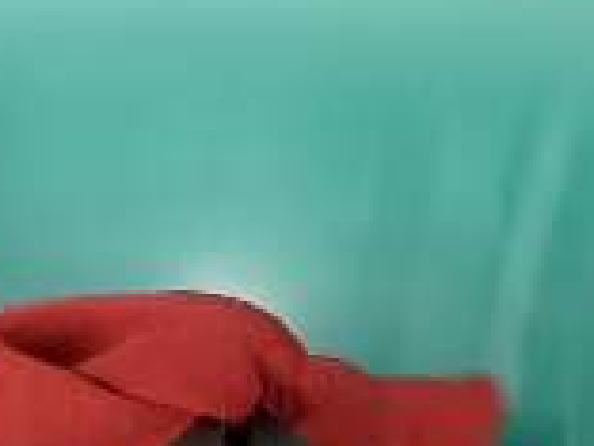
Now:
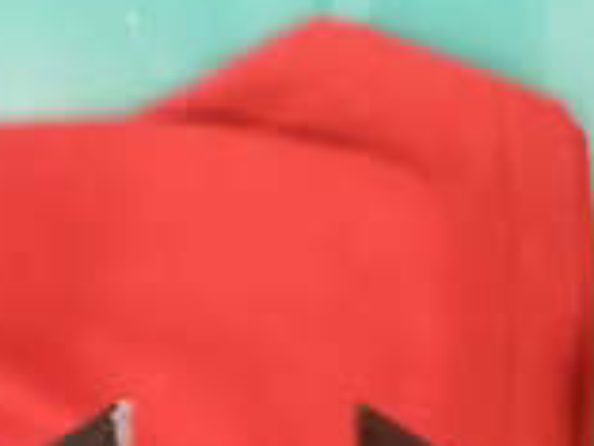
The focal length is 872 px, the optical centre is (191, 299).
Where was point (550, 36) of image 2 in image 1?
out of view
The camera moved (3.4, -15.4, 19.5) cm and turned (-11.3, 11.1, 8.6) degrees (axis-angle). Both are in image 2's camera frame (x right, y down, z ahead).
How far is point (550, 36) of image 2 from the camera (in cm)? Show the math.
Match in image 1: out of view, so can't triangulate
Depth: about 30.8 cm
